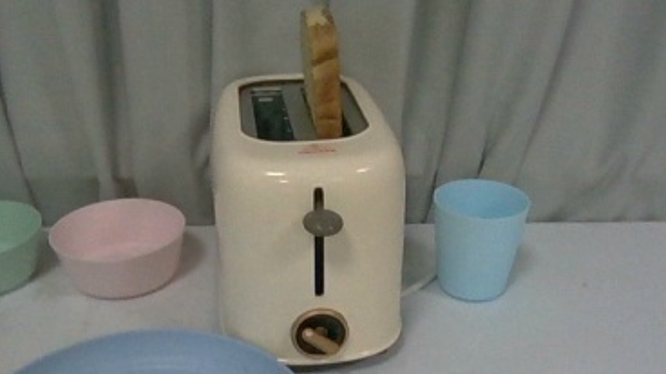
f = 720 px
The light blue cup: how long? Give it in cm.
10.4 centimeters
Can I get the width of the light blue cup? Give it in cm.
6.6 centimeters
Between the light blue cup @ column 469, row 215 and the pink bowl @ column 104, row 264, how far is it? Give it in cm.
29.5 centimeters
